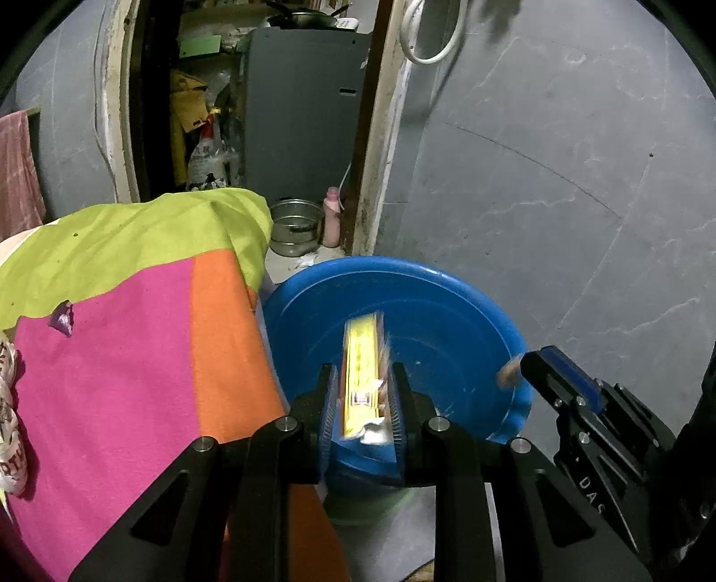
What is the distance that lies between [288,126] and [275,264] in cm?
52.1

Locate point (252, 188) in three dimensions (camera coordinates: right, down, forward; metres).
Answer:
(-0.413, -0.438, 0.941)

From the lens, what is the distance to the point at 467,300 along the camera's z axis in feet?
1.042

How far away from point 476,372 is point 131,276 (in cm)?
34.8

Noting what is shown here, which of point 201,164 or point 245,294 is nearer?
point 245,294

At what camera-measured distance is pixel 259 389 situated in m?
0.102

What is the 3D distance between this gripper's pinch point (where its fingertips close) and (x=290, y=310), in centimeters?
16.2

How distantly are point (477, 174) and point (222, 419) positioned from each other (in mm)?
690

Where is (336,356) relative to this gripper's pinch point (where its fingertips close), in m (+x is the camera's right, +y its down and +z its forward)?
(-0.033, 0.043, 0.256)

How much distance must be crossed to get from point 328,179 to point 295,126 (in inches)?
10.94

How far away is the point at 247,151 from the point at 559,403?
1067 millimetres

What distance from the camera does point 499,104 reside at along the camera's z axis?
0.439 m

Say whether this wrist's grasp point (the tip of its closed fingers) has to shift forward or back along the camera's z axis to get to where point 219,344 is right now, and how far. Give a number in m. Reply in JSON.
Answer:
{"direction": "back", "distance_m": 0.026}

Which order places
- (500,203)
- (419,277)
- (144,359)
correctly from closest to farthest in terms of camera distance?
(144,359) → (419,277) → (500,203)

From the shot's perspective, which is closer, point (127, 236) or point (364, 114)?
point (127, 236)

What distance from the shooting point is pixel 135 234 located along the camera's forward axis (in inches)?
5.40

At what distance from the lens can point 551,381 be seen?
4.63 inches

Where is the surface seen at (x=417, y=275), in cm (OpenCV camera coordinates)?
(7.3, -3.3, 33.8)

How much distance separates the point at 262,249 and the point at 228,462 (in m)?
0.152

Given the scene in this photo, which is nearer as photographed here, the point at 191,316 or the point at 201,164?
the point at 191,316

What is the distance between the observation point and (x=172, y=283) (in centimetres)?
11.8

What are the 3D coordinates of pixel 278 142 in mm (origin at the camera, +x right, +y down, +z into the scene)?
(-300, -591, 863)

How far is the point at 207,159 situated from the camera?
3.770ft

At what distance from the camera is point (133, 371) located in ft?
0.278

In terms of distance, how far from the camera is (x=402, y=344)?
400 millimetres

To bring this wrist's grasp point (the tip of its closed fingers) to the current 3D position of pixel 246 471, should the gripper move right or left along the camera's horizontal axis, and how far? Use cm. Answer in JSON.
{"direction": "left", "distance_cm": 2.8}

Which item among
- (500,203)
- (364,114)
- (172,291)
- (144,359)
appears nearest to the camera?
(144,359)
